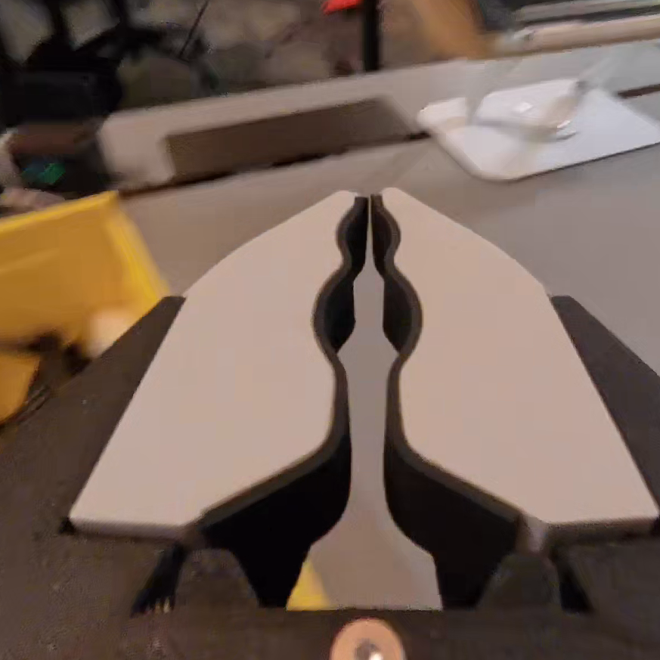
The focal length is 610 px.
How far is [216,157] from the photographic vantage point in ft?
1.956

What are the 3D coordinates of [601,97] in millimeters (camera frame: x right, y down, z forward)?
(315, -272, 647)

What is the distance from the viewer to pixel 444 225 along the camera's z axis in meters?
0.111

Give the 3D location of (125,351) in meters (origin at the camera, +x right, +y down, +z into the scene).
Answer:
(-0.028, 0.002, 0.090)

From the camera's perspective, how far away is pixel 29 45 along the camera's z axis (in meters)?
2.729

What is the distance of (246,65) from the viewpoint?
249.4 cm

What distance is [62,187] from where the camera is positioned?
54.7 centimetres

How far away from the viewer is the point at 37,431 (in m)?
0.080

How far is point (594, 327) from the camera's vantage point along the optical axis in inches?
3.44

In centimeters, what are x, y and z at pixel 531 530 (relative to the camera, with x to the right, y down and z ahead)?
(2.1, 2.0, 6.6)

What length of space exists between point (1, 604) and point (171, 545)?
0.051ft

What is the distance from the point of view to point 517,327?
0.088 m

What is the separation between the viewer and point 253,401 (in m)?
0.081
